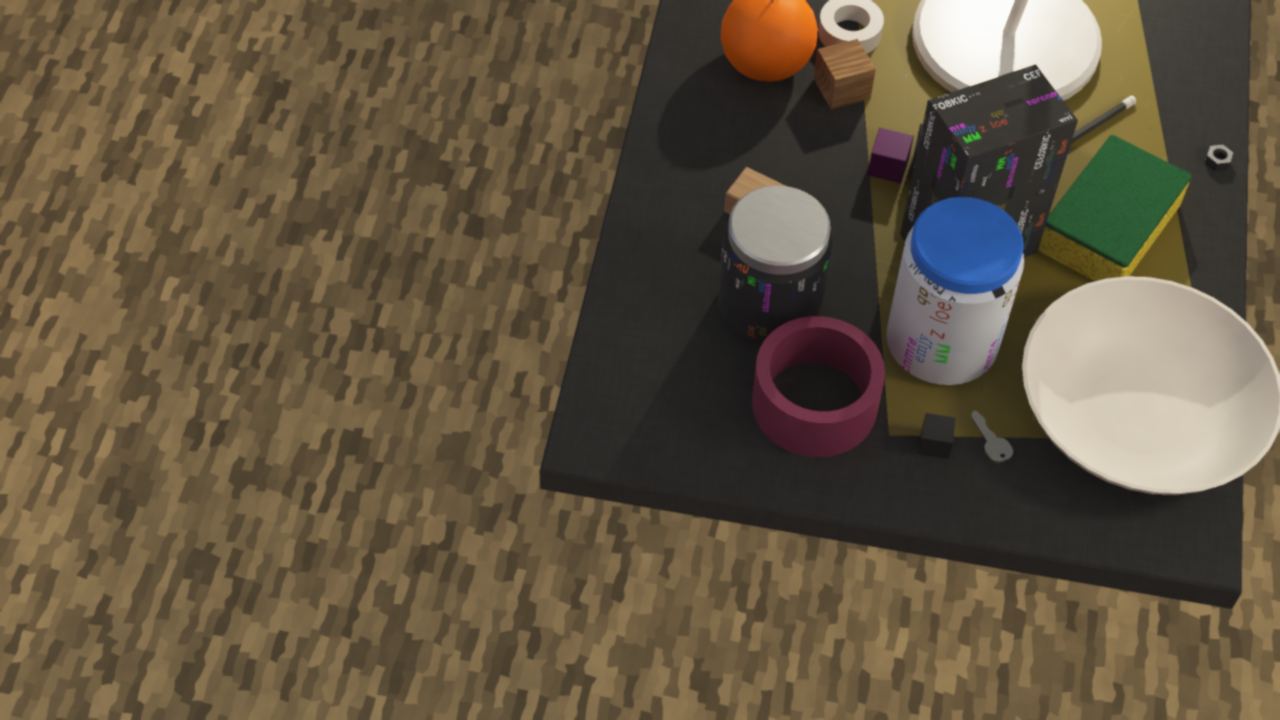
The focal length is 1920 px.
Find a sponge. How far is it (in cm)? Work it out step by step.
Location: (1113, 211)
Edges: (1074, 183), (1153, 240)
Apparent span = √((1153 - 1074)² + (240 - 183)²) = 97 px
True span ≈ 7.9 cm
Distance = focal length · true span / apparent span = 1920 · 7.9 / 97 = 156.4 cm
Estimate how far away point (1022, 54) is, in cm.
165.6
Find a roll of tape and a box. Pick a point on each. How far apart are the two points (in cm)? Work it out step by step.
Roll of tape: at (827, 350), depth ≈ 147.8 cm
Box: at (994, 150), depth ≈ 140.7 cm
Offset across the image ≈ 18.6 cm
Depth offset = 147.8 - 140.7 = 7.1 cm
Total distance = √(offset across the image² + depth offset²) = √(18.6² + 7.1²) = 19.9 cm
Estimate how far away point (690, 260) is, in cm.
154.8
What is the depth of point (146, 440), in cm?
237.7
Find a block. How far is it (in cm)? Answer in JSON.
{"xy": [937, 435], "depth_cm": 143.2}
